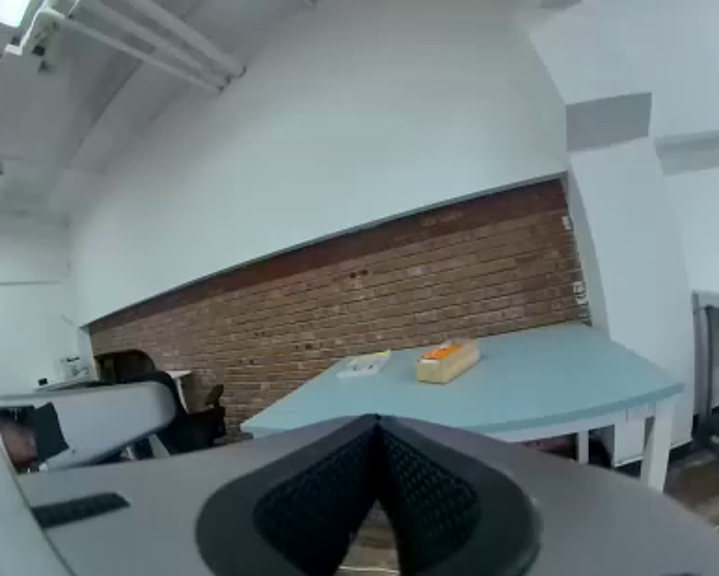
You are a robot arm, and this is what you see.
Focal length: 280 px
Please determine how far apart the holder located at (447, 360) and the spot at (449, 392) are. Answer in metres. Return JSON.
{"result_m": 0.12}
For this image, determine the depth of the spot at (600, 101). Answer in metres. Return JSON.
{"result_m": 0.72}
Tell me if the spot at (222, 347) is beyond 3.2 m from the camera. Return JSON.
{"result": false}
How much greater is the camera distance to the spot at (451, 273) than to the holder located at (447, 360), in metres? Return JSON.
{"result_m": 0.47}
